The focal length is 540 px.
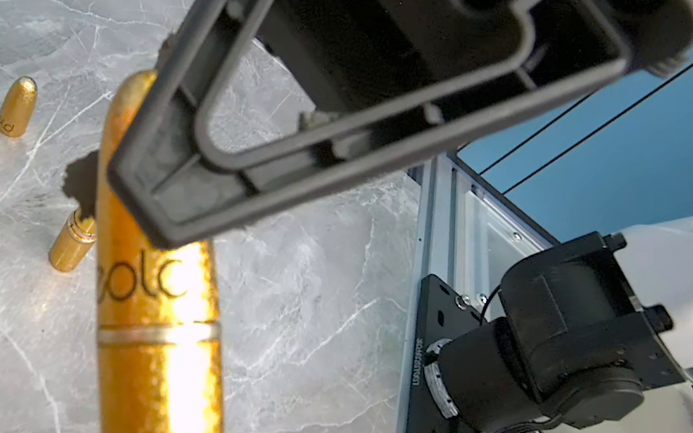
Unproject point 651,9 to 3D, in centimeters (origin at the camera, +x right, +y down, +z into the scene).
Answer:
(4.7, -3.3, 10.8)

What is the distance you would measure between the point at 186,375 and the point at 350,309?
37.3 cm

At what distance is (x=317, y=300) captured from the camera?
422 mm

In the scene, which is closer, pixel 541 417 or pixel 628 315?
pixel 628 315

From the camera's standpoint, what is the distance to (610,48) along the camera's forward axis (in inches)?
4.11

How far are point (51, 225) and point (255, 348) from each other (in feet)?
0.489

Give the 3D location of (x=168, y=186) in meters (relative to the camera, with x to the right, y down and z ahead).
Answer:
(-0.024, -0.004, 0.072)

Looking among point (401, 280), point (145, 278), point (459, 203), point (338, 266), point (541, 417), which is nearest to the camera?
point (145, 278)

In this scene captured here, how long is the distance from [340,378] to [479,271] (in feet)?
0.827

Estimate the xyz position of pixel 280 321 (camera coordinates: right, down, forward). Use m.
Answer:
(-0.047, 0.067, 0.384)

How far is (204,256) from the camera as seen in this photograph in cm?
7.9

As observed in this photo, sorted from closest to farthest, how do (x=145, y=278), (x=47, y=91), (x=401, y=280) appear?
(x=145, y=278) < (x=47, y=91) < (x=401, y=280)

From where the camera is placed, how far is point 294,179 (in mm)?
86

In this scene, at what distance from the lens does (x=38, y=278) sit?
267 millimetres

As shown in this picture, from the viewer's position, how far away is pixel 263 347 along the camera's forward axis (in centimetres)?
36.2

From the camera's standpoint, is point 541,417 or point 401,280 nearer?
point 541,417

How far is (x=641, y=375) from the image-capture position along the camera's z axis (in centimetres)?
37.8

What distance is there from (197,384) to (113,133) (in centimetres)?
3.8

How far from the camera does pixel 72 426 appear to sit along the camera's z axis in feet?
0.807

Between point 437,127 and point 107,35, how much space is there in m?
0.399

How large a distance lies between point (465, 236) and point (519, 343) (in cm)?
23.1

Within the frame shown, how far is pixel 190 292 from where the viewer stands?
75 mm

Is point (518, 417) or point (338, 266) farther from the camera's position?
point (338, 266)
